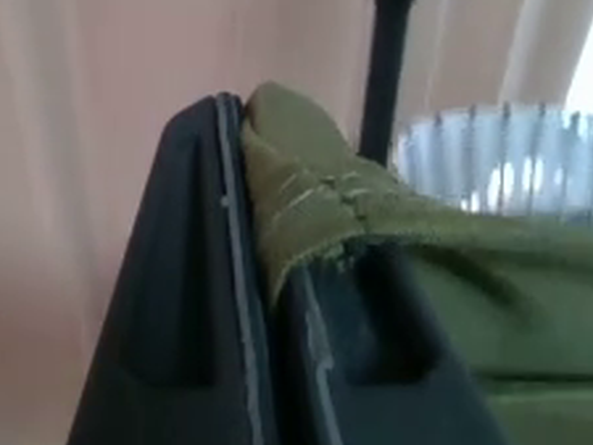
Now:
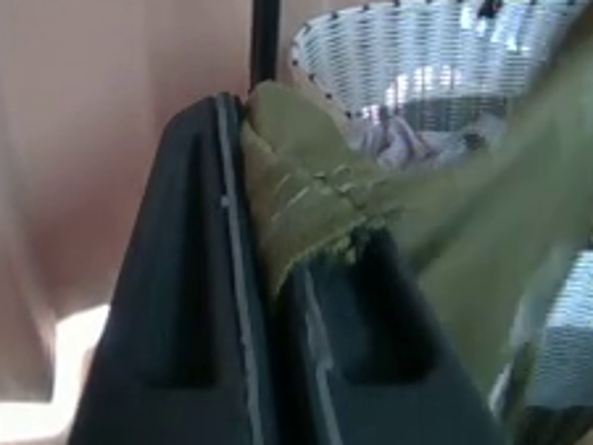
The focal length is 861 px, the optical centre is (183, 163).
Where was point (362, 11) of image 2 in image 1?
[468, 119]
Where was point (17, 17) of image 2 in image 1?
[106, 112]
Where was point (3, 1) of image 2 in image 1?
[93, 96]
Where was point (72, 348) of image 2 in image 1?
hidden
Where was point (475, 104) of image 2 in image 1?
[588, 221]
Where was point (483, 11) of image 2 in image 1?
out of view
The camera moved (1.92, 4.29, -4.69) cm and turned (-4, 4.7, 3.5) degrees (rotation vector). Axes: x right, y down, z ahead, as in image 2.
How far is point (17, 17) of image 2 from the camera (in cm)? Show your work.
Match in image 1: (106, 112)
Lens distortion: small
Without the rotation = (106, 112) rotated by (4, -4.7, -3.5) degrees = (29, 58)
Parallax in y = 58 - 17 = 41 px
Pixels from centre = 58 - 163 = -105 px
Depth = (focal length * move down - pixels from centre * move ahead) / parallax = (861 * 4.29 - (-105) * (-4.69)) / 41 = (3693.69 - 492.45) / 41 = 3201.24 / 41 = 78.1 cm
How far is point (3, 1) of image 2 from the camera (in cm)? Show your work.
Match in image 1: (93, 96)
Lens distortion: small
Without the rotation = (93, 96) rotated by (4, -4.7, -3.5) degrees = (14, 42)
Parallax in y = 42 - 1 = 41 px
Pixels from centre = 42 - 163 = -121 px
Depth = (focal length * move down - pixels from centre * move ahead) / parallax = (861 * 4.29 - (-121) * (-4.69)) / 41 = (3693.69 - 567.49) / 41 = 3126.2 / 41 = 76.2 cm
